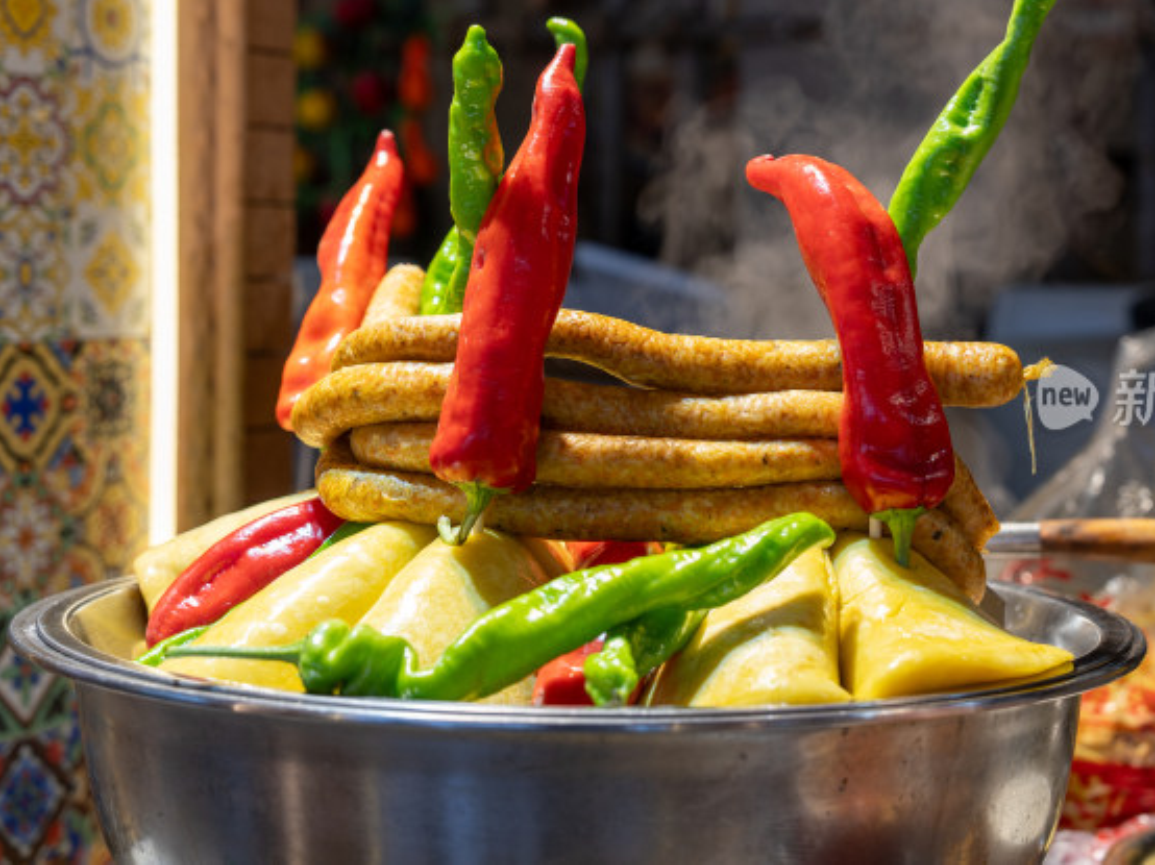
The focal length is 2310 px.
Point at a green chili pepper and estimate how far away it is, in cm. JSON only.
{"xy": [543, 620], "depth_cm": 71.6}
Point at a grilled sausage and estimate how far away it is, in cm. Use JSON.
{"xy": [697, 359], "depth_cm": 79.4}
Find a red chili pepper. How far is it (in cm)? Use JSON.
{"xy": [513, 307], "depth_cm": 75.7}
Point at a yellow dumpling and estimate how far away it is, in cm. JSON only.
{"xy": [307, 603], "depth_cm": 75.9}
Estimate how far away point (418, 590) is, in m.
0.749
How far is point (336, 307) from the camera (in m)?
0.914
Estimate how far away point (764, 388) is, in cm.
79.9
